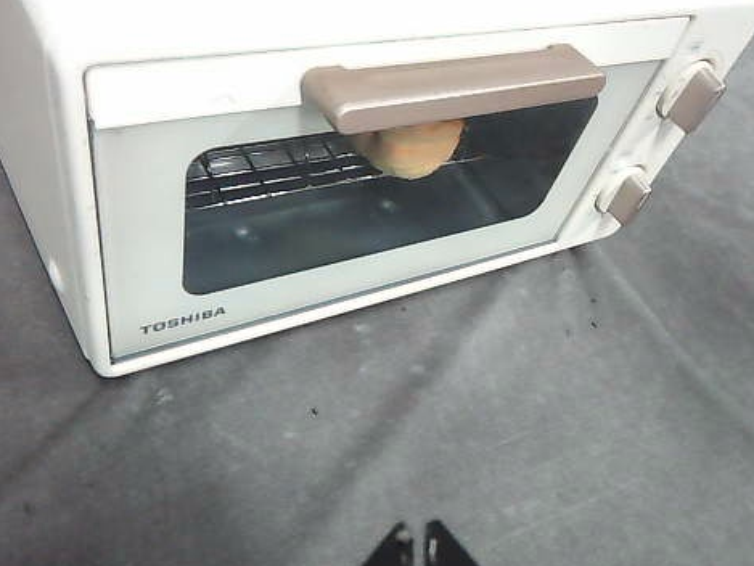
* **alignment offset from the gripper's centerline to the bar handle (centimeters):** 1.2 right and 7.4 up
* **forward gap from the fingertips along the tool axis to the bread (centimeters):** 26.3
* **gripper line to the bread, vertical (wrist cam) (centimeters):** 4.8 up
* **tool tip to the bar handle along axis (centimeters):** 18.4
